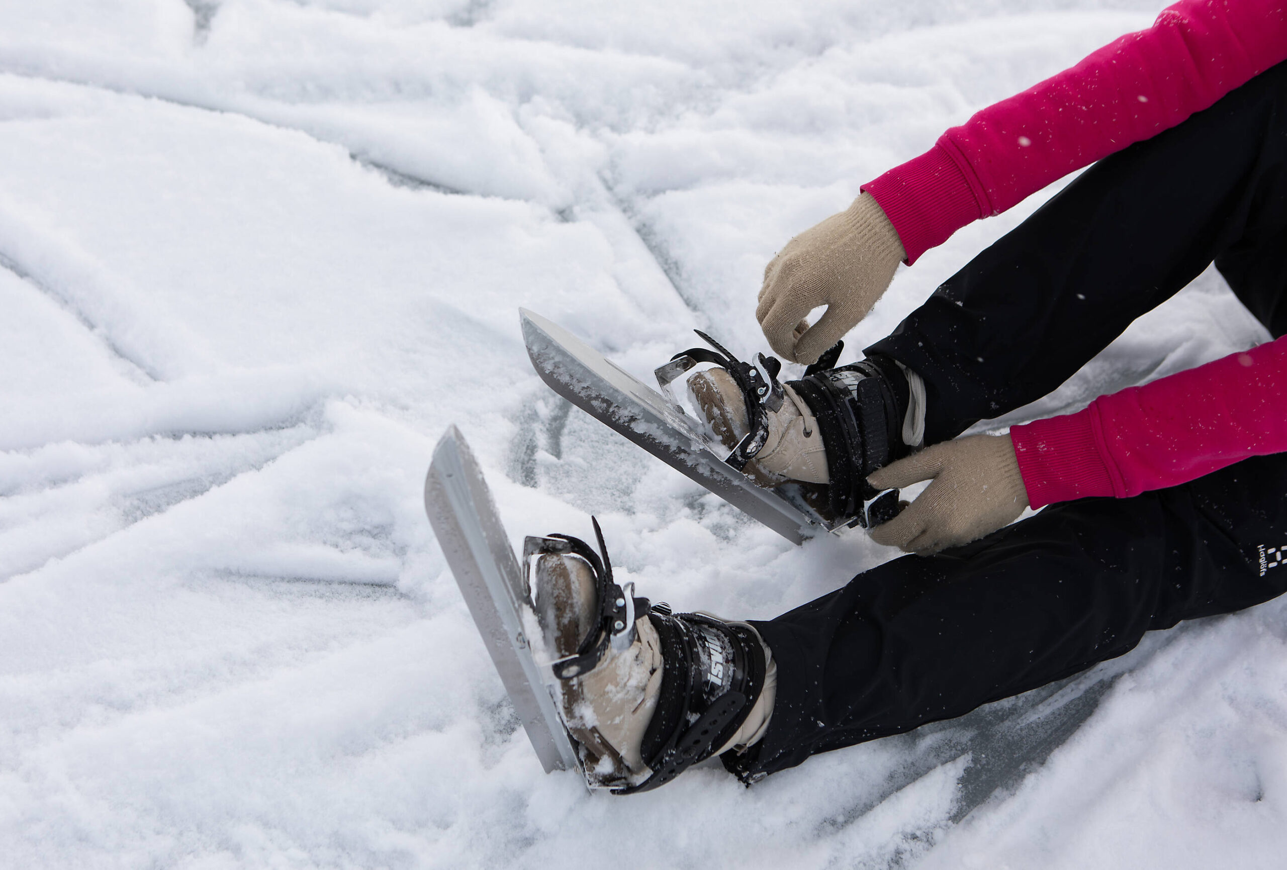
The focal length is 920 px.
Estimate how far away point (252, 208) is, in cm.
141.7
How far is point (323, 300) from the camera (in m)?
1.356
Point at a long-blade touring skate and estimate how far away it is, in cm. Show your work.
Location: (743, 425)
Endpoints: (531, 356), (897, 494)
Size in pixels = √((897 - 531)² + (494 - 356)²) = 391 px
Real size ≈ 45.5 cm
Distance from the camera = focal length × real size / size in pixels = 920 × 45.5 / 391 = 107.1 cm
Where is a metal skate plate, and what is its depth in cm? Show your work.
Location: (492, 591)
Endpoints: (438, 442), (559, 768)
Size in pixels = √((559 - 438)² + (768 - 442)²) = 348 px
Real size ≈ 31.9 cm
Distance from the camera = focal length × real size / size in pixels = 920 × 31.9 / 348 = 84.3 cm
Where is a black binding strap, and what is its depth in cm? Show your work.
Location: (688, 700)
Endpoints: (649, 790), (727, 624)
Size in pixels = √((727 - 649)² + (790 - 624)²) = 183 px
Real size ≈ 18.0 cm
Distance from the camera = focal length × real size / size in pixels = 920 × 18.0 / 183 = 90.5 cm
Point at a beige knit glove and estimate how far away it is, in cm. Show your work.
Location: (828, 279)
Endpoints: (770, 347), (885, 214)
Size in pixels = √((885 - 770)² + (347 - 214)²) = 176 px
Real size ≈ 19.2 cm
Distance from the camera = focal length × real size / size in pixels = 920 × 19.2 / 176 = 100.4 cm
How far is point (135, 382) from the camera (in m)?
1.266
